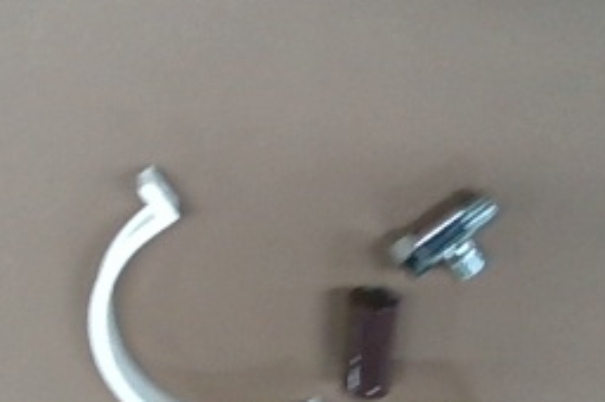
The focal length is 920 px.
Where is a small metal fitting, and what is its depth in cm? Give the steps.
Location: (443, 237)
Opposite edges: (415, 275), (494, 204)
Apparent size = sqrt((494 - 415)^2 + (275 - 204)^2) = 106 px
Actual size ≈ 5.8 cm
Distance = focal length * actual size / apparent size = 920 * 5.8 / 106 = 50.3 cm
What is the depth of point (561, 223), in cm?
52.6
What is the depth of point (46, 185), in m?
0.501
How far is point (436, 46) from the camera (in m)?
0.479
